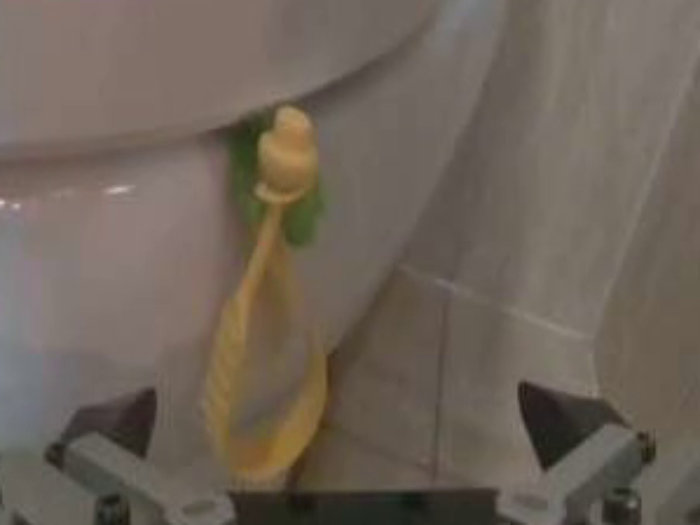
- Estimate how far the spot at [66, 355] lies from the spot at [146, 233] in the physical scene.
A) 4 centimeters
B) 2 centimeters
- A
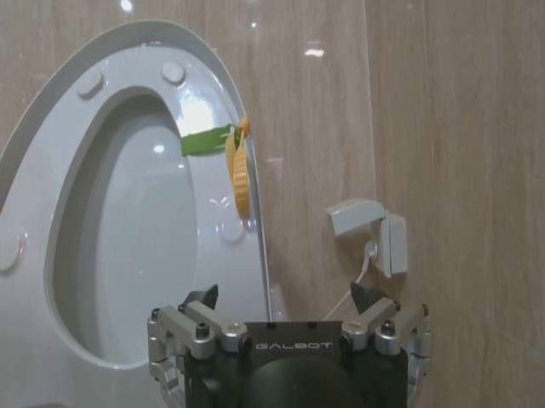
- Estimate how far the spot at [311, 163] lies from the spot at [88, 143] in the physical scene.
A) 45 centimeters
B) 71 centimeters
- A
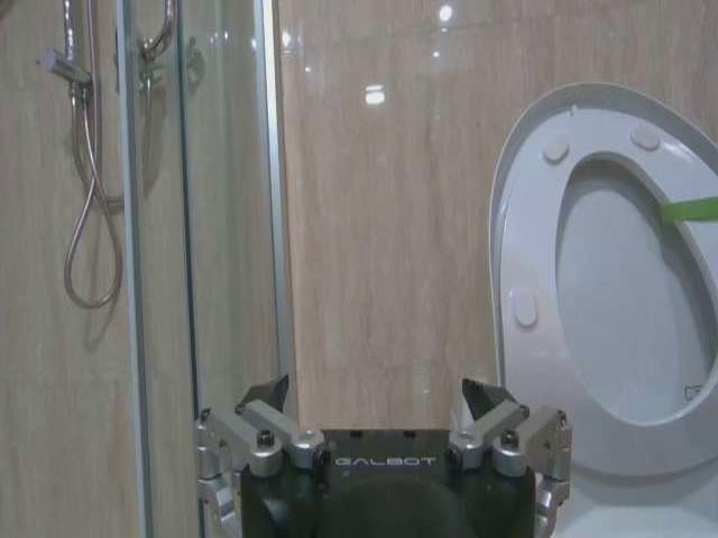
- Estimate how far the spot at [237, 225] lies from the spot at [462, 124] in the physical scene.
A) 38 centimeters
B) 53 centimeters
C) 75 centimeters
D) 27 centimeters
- B
